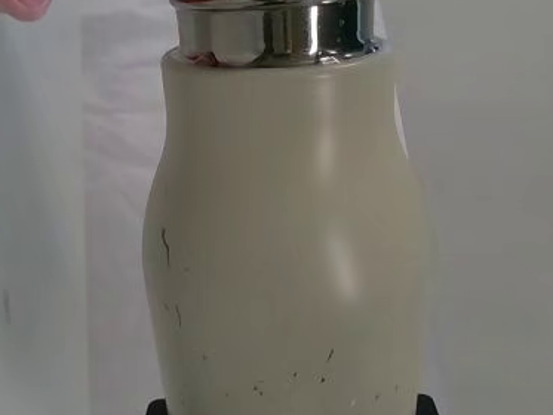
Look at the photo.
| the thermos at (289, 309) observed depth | 12.2 centimetres |
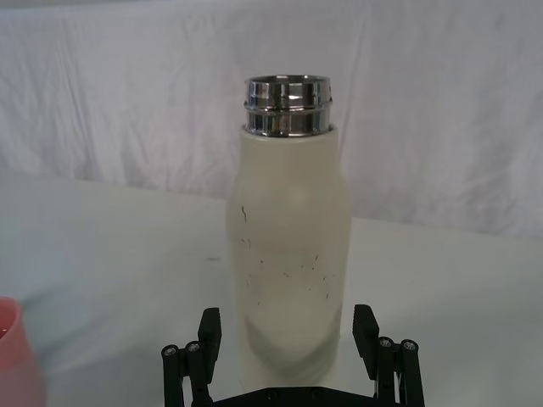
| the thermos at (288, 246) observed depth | 14.7 centimetres |
